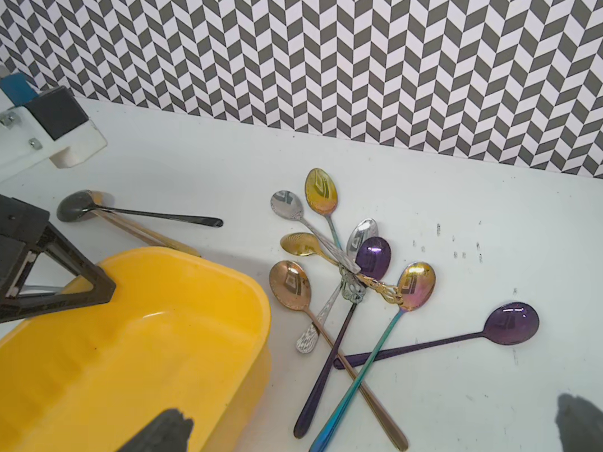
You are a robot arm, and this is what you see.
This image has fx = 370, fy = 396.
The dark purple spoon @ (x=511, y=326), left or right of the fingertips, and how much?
Something like 163 millimetres right.
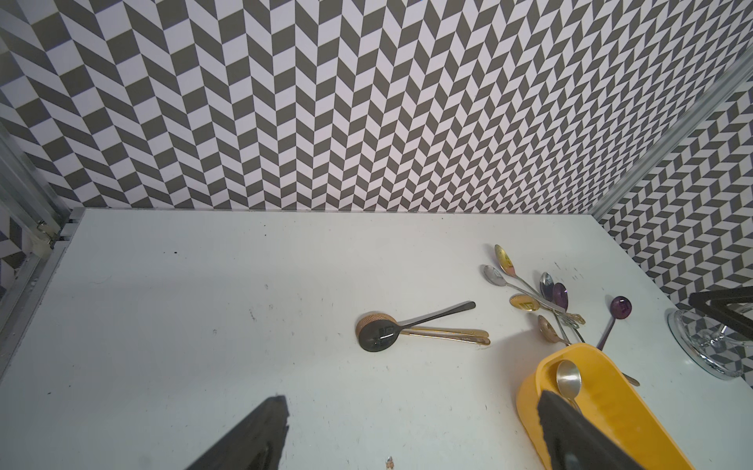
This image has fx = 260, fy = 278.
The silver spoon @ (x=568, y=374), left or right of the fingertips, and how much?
Something like 258 millimetres right.
